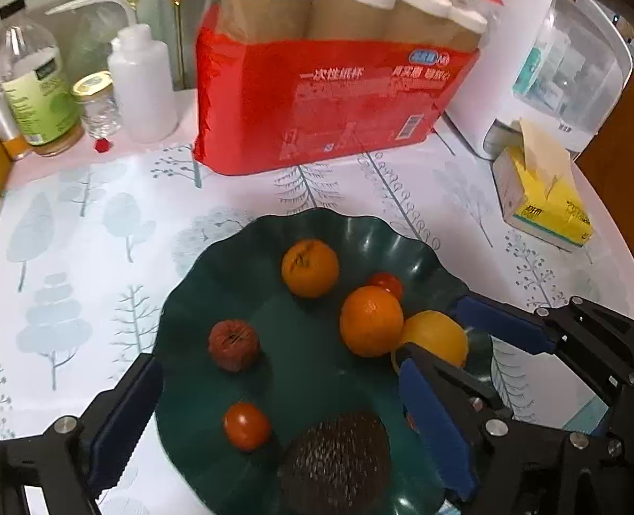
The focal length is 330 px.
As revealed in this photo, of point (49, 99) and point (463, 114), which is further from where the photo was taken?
point (463, 114)

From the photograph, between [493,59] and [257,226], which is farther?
[493,59]

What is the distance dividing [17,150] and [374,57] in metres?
0.407

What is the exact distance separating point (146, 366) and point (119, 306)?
149 millimetres

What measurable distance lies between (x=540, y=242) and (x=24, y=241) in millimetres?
568

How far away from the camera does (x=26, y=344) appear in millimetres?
175

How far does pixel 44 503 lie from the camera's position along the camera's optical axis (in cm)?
11.7

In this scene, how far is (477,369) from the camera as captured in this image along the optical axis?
0.718 ft

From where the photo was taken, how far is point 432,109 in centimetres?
31.8

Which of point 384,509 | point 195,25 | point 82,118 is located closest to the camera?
point 384,509

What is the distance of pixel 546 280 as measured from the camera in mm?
311

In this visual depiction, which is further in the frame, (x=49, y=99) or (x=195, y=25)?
(x=195, y=25)

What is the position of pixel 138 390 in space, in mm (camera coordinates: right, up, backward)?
(-54, -41, -85)

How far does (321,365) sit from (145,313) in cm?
13.3

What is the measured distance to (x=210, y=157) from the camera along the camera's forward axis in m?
0.277

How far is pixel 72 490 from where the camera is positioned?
4.1cm

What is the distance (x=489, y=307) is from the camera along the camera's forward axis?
0.491 ft

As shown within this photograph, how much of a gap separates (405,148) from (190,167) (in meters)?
0.246

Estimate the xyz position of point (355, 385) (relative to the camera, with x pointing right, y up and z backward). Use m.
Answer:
(0.028, -0.087, -0.213)

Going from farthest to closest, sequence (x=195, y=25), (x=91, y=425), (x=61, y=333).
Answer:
(x=195, y=25) > (x=61, y=333) > (x=91, y=425)

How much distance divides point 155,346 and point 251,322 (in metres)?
0.069

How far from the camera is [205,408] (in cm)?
18.0

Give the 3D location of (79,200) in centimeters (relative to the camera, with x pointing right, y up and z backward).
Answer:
(-22.6, 5.8, -25.3)
